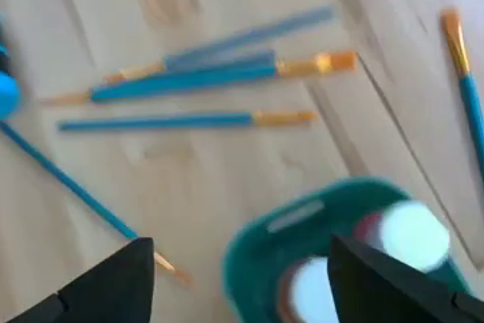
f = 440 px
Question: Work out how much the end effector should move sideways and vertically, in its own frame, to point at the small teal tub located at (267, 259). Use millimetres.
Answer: right by 23; down by 76

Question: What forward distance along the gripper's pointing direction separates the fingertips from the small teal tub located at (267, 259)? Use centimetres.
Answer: 13.1

